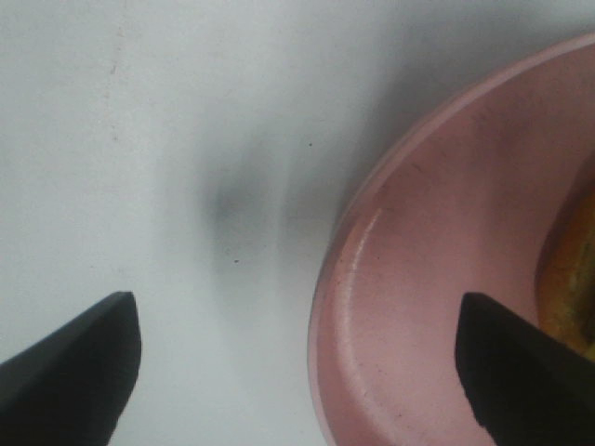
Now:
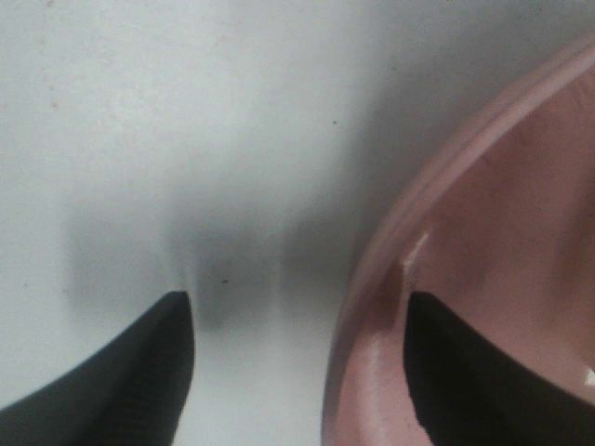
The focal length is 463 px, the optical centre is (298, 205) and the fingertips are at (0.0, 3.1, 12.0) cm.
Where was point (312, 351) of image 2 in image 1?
[298, 306]
